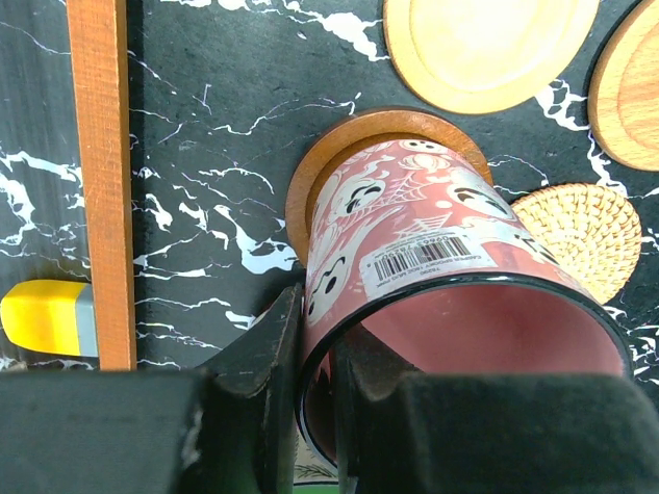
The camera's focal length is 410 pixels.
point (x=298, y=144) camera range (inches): 8.1
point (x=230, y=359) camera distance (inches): 3.3
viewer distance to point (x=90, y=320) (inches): 9.1
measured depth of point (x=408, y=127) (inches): 7.6
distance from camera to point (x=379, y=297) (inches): 3.6
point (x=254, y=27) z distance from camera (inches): 7.1
